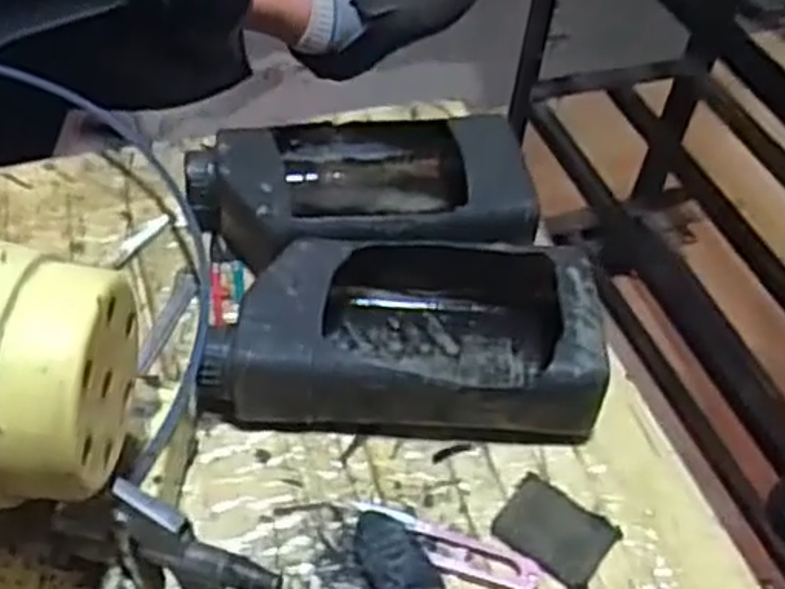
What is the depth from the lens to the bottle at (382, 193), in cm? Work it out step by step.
Edges: (191, 207), (528, 172)
Physical size across the view: about 22.9 cm
Size in pixels = sqrt((528 - 191)^2 + (207 - 172)^2) = 339 px
Focal length: about 920 px
Distance from the camera = focal length * physical size / size in pixels = 920 * 22.9 / 339 = 62.1 cm
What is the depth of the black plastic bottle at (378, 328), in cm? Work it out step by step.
Edges: (206, 341), (609, 359)
Physical size across the view: about 23.7 cm
Size in pixels = sqrt((609 - 206)^2 + (359 - 341)^2) = 403 px
Distance from the camera = focal length * physical size / size in pixels = 920 * 23.7 / 403 = 54.1 cm
